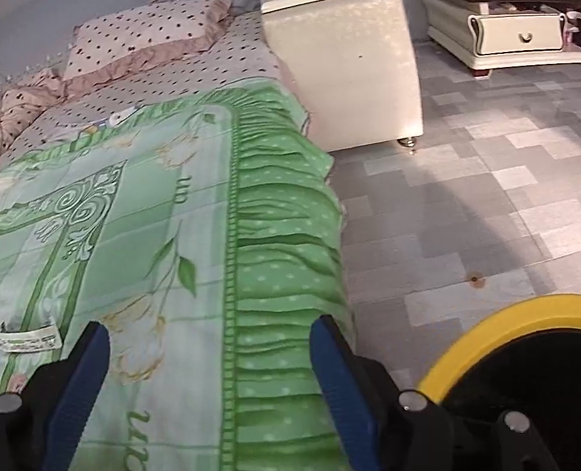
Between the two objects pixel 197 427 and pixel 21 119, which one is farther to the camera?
pixel 21 119

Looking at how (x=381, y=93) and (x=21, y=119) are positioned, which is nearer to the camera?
(x=381, y=93)

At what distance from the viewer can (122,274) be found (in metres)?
0.431

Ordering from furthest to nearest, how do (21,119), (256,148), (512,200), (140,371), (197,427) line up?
(21,119) > (512,200) > (256,148) > (140,371) > (197,427)

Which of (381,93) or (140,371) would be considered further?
(381,93)

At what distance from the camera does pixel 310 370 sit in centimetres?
30.7

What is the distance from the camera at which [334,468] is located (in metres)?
0.250

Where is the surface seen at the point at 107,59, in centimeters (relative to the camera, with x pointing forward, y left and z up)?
(141.2, 76.2, 77.9)

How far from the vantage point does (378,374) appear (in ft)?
0.308

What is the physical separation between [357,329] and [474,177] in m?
0.671

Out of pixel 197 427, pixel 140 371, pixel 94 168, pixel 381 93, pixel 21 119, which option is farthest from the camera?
pixel 21 119

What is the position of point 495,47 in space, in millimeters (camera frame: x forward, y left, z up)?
(1517, -1046, 875)

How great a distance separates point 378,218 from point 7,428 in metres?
1.125

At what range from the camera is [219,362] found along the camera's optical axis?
1.026 ft

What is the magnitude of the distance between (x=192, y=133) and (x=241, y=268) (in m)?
0.342

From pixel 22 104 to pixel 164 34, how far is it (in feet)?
2.481

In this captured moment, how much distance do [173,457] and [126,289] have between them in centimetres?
22.0

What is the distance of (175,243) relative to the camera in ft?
1.437

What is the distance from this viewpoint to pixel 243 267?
0.389m

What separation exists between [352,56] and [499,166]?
0.614 meters

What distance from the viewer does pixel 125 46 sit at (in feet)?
4.605

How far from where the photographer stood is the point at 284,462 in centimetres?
24.7

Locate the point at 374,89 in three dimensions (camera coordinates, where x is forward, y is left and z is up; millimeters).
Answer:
(1188, -293, 472)
